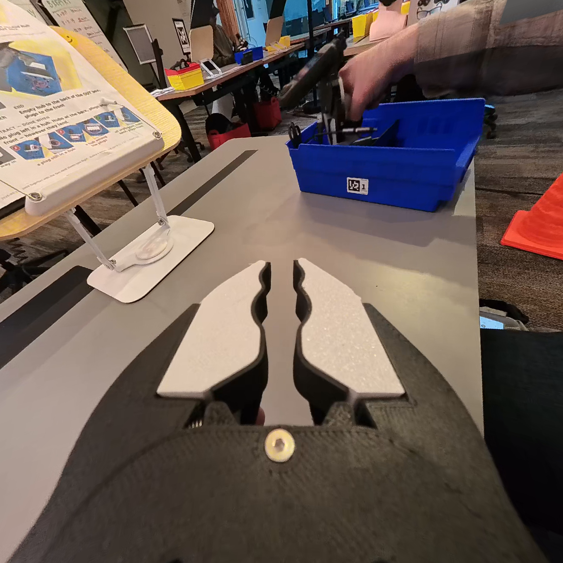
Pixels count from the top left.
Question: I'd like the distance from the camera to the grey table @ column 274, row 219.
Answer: 47.1 cm

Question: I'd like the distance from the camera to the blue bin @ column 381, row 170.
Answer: 37.9 cm

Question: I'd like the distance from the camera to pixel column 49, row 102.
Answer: 32.7 cm

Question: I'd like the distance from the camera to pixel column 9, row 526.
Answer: 21.6 cm

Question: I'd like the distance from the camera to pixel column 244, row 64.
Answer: 252.4 cm

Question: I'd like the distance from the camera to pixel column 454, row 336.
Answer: 25.2 cm

